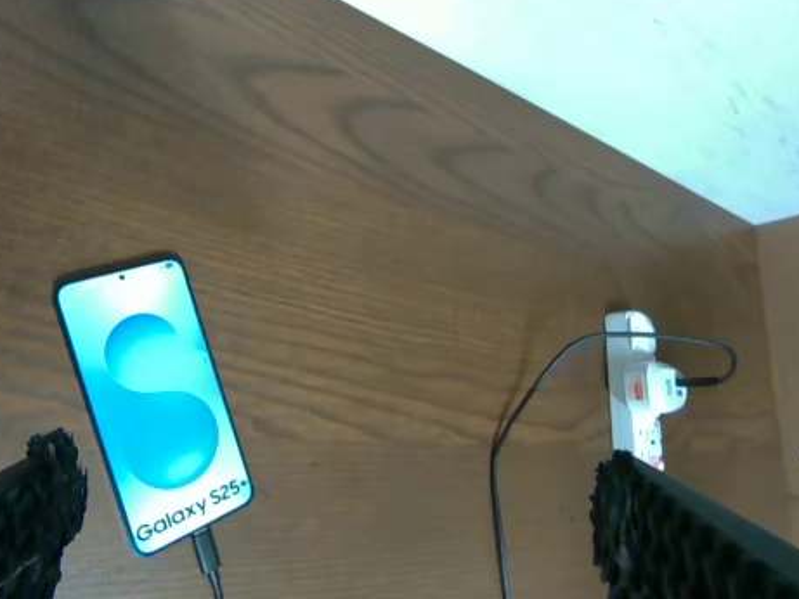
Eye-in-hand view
In the left-right direction, how far is the phone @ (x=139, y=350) from the fingers? Measure in inches.
left: 4.4 inches
What's the remaining forward stroke to the phone? Measure in inches.
approximately 7.9 inches
